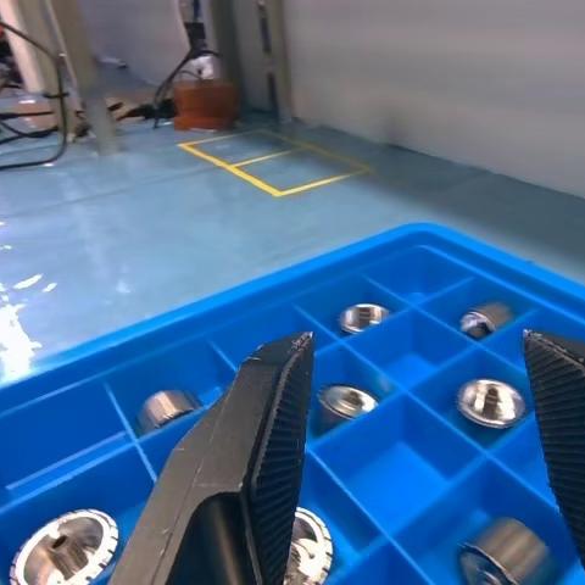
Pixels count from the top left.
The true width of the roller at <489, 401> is 1.3 in.
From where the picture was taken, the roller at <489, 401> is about 9.7 in away.
